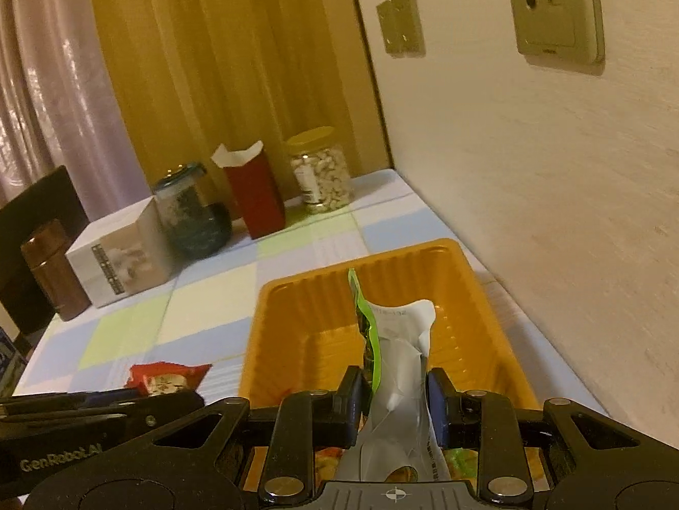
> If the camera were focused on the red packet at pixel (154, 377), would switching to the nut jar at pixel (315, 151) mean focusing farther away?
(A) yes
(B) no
(A)
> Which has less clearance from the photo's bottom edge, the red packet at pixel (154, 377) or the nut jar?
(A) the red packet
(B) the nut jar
(A)
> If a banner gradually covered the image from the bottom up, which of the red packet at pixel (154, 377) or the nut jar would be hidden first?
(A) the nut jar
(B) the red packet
(B)
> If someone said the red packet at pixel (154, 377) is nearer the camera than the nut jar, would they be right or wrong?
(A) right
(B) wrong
(A)
